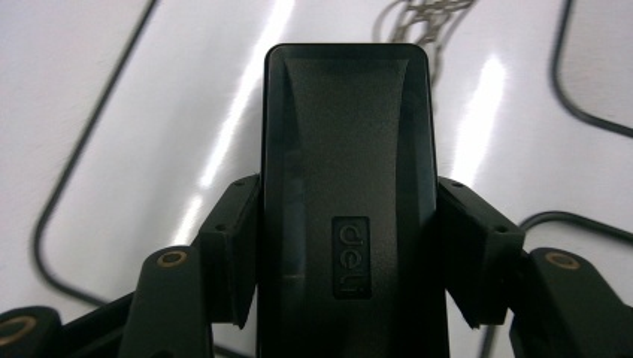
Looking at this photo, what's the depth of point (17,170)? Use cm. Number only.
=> 12.4
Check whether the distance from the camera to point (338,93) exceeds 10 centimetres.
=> no
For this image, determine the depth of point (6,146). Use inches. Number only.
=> 4.9
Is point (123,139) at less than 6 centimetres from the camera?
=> no
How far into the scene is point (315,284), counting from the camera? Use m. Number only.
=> 0.075
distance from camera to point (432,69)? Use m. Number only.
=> 0.127
